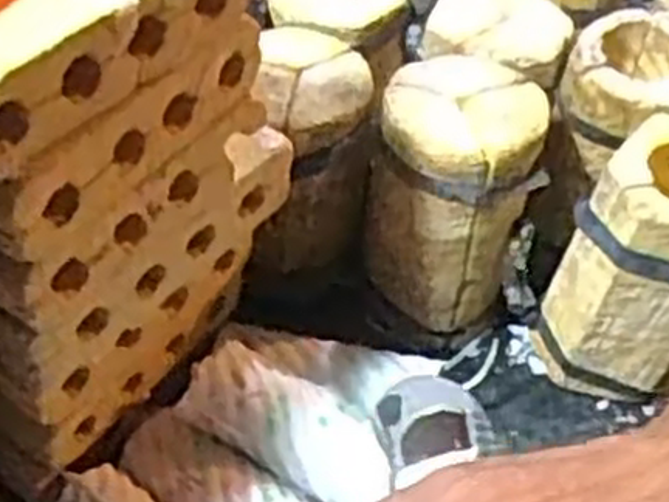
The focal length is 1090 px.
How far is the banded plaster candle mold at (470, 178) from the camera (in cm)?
65.9
